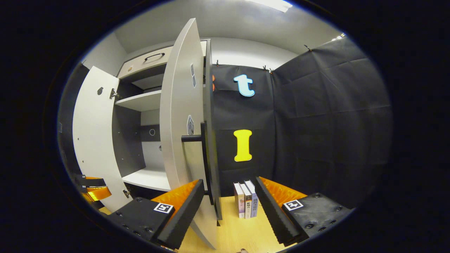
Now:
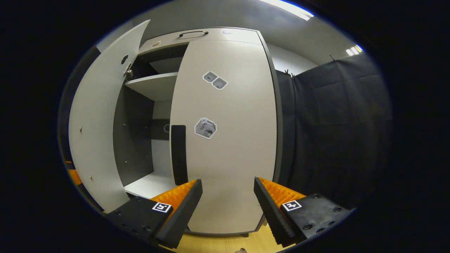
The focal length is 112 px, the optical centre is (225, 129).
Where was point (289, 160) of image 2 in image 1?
[271, 153]
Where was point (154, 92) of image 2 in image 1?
[139, 105]
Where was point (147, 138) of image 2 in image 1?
[137, 141]
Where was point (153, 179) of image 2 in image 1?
[145, 172]
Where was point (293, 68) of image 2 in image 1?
[273, 62]
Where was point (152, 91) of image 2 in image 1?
[138, 105]
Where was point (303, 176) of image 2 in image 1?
[286, 169]
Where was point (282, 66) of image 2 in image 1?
[261, 63]
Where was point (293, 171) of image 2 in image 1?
[276, 164]
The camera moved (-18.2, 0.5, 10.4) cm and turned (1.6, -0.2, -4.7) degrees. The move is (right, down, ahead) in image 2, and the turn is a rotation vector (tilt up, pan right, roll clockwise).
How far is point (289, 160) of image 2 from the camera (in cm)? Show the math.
Same point in image 1: (271, 153)
Lens distortion: too large to triangulate
Depth ≈ 93.0 cm
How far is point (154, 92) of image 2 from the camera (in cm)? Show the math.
Same point in image 1: (139, 105)
Lens distortion: too large to triangulate
Depth ≈ 39.0 cm
